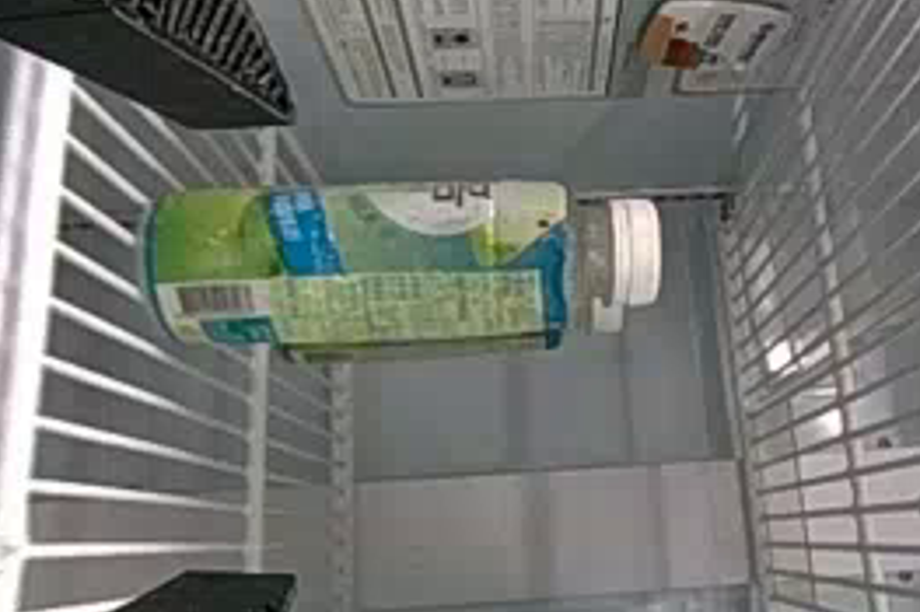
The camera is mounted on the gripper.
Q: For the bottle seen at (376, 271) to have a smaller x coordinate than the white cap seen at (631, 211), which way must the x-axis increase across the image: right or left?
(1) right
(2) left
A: (1)
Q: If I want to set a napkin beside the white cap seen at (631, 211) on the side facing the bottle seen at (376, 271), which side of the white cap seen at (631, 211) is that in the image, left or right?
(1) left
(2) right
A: (1)
